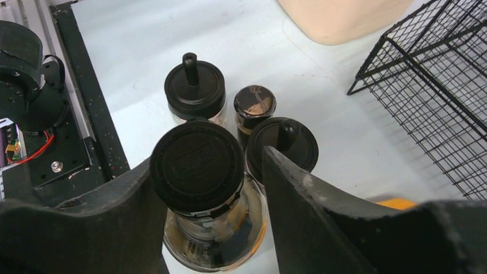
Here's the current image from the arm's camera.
The black-lidded jar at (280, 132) is fixed in place; which horizontal direction should the black cap at (196, 81) be shifted to reach it?
=> right
Is the black cap at (196, 81) less than 30 millimeters wide from edge to edge? Answer yes or no.
=> No
Starting from the black cap at (196, 81), which way in the image do you go to reach the black-lidded jar: up or down?
=> down
